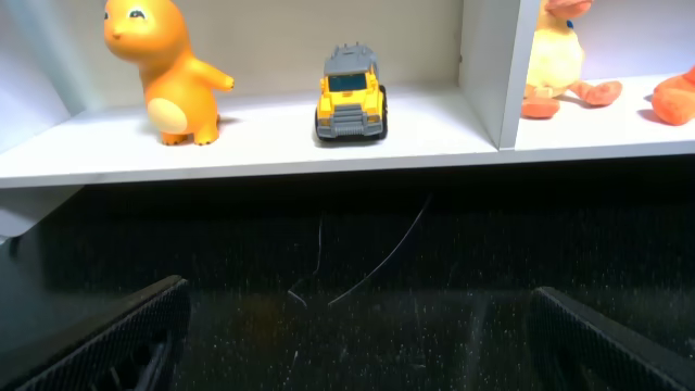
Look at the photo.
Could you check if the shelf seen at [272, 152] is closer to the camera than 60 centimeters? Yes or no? Yes
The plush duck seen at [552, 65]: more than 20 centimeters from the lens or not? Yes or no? Yes
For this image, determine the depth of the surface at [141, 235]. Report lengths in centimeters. 39.8
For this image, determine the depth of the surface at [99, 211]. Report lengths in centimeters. 45.0
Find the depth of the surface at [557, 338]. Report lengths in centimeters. 8.4
